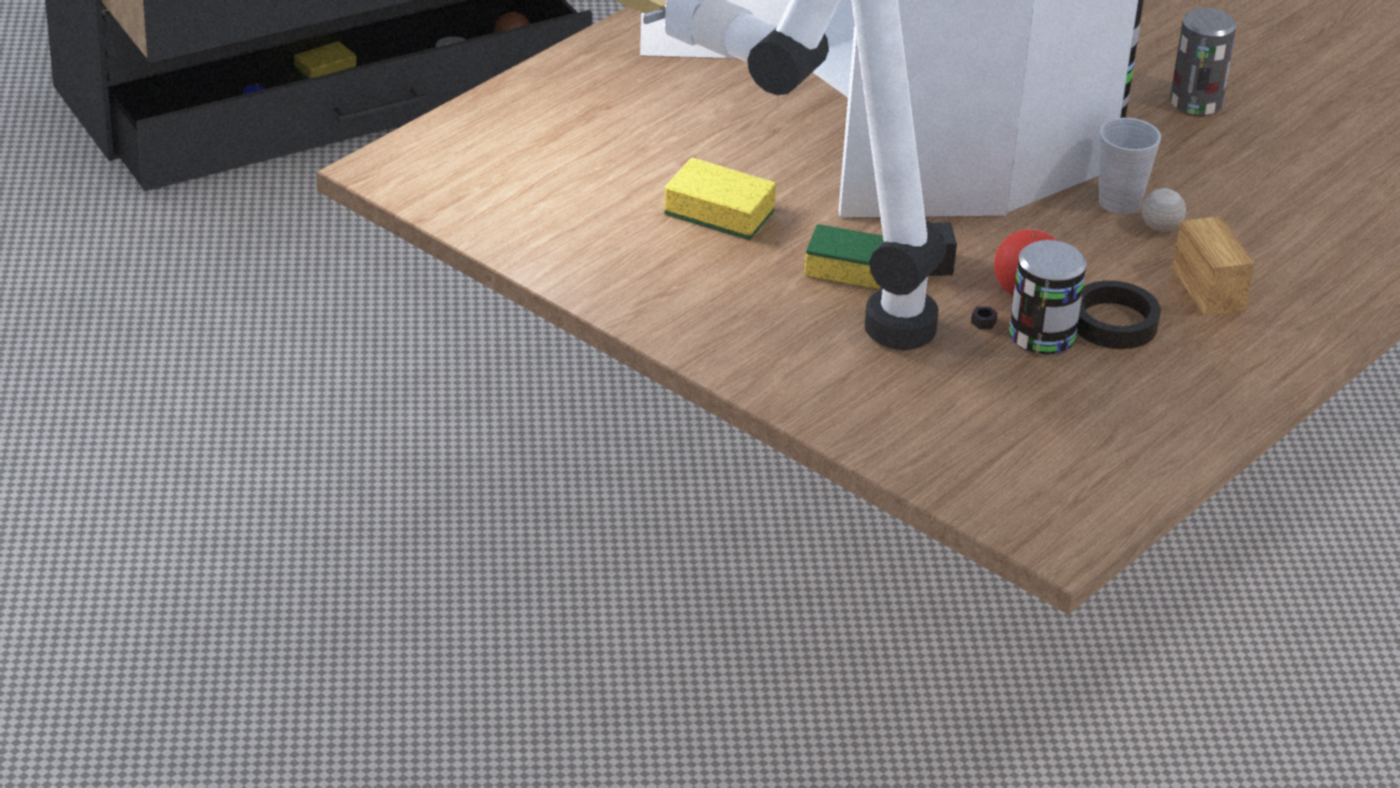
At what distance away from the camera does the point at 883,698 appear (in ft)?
14.168

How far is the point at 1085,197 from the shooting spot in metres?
3.655

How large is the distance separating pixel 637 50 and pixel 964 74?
549 millimetres

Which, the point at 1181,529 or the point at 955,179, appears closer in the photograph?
the point at 955,179

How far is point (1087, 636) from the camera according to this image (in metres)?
4.443

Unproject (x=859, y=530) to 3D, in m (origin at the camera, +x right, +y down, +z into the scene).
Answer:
(0.240, 0.205, 4.610)

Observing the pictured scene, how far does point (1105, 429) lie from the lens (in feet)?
10.814

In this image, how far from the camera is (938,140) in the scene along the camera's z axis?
353.8 cm

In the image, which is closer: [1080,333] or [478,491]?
[1080,333]

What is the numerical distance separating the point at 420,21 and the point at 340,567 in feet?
4.964

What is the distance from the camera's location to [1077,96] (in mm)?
3588

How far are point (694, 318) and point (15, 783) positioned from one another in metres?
1.291

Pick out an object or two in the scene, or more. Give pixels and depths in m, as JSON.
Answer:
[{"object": "ball", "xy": [1163, 210], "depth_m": 3.570}]

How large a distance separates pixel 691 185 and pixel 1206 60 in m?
0.681

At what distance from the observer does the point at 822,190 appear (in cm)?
364.1

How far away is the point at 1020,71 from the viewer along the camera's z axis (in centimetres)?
349.1

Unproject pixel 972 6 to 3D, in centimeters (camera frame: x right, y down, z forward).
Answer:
(30.5, -43.4, 343.3)

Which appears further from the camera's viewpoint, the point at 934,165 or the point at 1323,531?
the point at 1323,531
